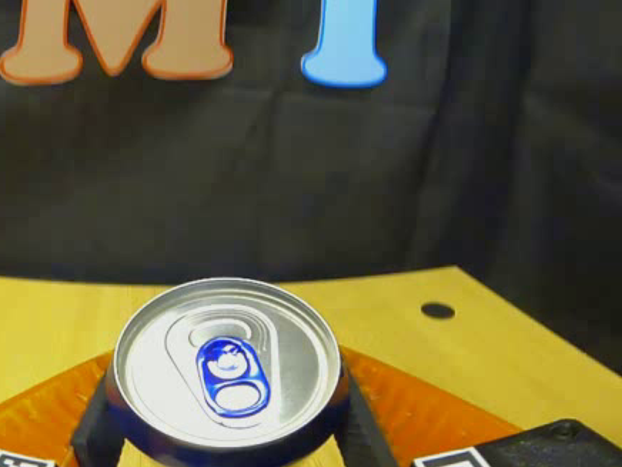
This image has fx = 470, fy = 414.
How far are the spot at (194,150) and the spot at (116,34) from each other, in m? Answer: 0.23 m
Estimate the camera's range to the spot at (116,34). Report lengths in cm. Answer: 52 cm
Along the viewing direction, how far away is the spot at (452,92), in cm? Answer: 75 cm
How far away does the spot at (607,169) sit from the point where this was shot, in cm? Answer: 65 cm
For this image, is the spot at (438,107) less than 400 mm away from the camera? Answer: no
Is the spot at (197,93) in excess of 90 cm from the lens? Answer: no
